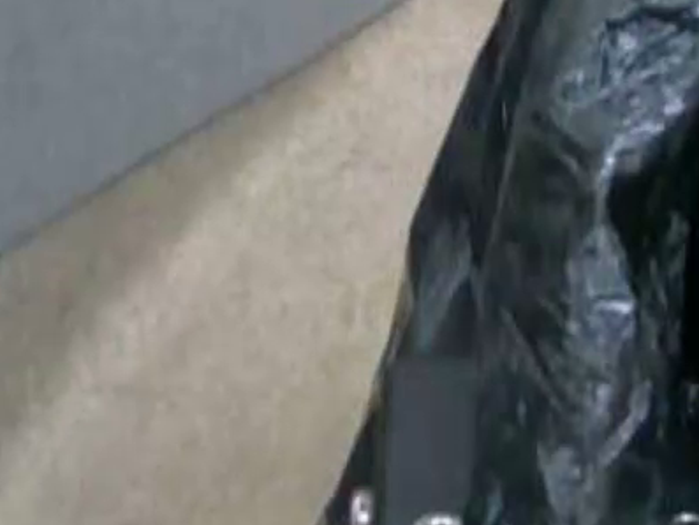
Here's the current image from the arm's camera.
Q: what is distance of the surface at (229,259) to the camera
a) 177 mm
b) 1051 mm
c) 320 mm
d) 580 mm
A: d
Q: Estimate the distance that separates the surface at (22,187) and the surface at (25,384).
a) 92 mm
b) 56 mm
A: a
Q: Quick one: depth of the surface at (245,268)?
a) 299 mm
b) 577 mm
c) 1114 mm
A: b
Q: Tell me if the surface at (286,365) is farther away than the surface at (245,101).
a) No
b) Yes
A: a
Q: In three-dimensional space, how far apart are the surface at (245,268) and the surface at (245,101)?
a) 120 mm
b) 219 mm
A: a
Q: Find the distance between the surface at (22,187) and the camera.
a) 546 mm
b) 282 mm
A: a
